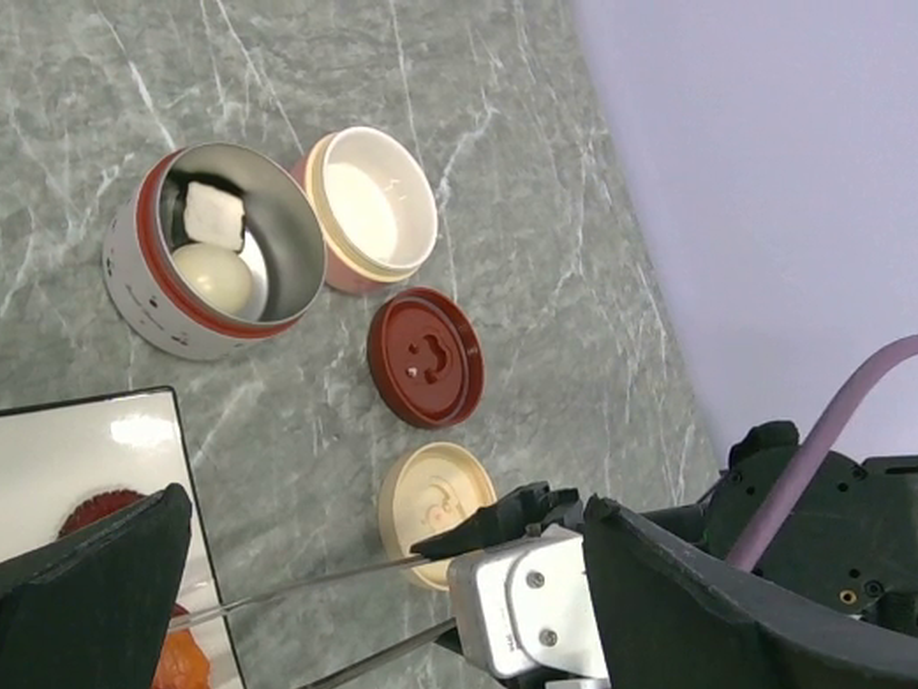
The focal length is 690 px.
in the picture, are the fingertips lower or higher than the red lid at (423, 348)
lower
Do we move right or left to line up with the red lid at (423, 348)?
right
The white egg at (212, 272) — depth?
40.0 cm
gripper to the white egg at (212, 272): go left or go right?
left
